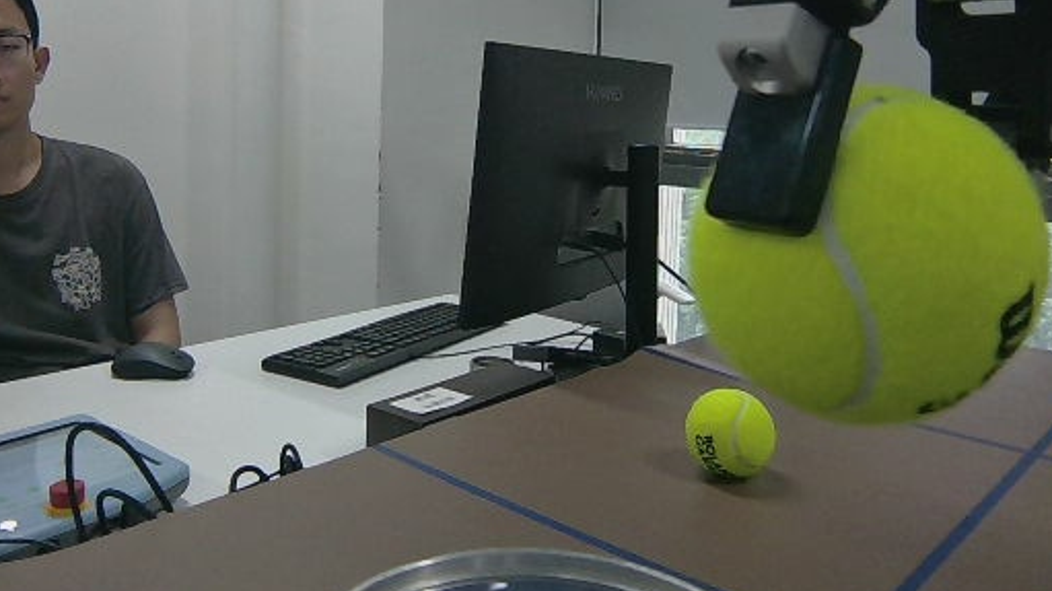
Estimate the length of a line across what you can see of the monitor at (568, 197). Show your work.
Physical span: about 31.4 cm
Edge pixels: (558, 303), (583, 53)
Span in pixels = sqrt((583 - 558)^2 + (303 - 53)^2) = 251 px
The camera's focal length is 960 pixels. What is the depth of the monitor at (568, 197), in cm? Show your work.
Distance = focal length * physical span / span in pixels = 960 * 31.4 / 251 = 120.1 cm
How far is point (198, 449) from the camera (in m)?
1.020
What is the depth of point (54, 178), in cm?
150.9
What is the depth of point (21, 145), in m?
1.470
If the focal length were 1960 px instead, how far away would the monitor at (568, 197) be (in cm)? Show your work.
Distance = focal length * physical span / span in pixels = 1960 * 31.4 / 251 = 245.2 cm
